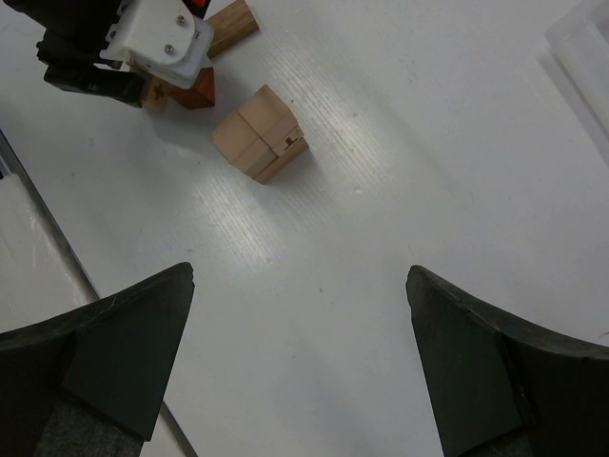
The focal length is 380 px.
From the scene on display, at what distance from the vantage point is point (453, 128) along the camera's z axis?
13.26 inches

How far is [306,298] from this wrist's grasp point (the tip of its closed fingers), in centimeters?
20.7

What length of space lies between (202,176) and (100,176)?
0.385 feet

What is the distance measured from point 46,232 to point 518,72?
498 mm

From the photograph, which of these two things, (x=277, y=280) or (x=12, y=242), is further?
(x=12, y=242)

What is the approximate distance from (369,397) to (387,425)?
2.8 centimetres

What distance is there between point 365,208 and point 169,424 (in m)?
0.286

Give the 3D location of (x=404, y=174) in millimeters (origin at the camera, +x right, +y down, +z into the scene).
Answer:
(85, -48, 342)

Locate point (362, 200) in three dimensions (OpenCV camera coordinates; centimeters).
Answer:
(4.6, -2.4, 34.7)

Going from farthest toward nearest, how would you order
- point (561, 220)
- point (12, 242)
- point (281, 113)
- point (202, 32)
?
point (12, 242) > point (561, 220) > point (281, 113) > point (202, 32)

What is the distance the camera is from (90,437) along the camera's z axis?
0.085 meters

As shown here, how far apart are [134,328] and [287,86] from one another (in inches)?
12.29

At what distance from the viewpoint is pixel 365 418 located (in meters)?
0.335

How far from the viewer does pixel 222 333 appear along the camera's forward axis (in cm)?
36.3

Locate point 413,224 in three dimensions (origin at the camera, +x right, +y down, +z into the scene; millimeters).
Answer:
(91, -2, 338)

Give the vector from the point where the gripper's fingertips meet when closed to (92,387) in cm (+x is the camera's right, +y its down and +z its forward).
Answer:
(-4.5, 1.8, -6.5)

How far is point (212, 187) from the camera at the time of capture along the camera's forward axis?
0.374 meters

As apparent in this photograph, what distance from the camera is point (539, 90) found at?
1.068ft

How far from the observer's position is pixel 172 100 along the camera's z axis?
38.7 cm

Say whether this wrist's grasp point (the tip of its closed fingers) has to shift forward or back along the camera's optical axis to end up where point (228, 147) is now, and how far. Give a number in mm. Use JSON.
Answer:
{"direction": "forward", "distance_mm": 127}

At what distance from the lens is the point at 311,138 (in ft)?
1.178

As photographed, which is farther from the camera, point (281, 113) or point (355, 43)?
point (355, 43)

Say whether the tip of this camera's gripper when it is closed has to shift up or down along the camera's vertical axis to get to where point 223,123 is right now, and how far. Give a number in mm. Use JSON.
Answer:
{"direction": "up", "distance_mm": 96}

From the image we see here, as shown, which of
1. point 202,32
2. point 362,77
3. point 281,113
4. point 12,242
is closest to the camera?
point 202,32

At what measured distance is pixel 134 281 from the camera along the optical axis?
0.383m

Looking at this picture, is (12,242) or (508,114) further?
(12,242)

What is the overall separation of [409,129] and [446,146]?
0.121 ft
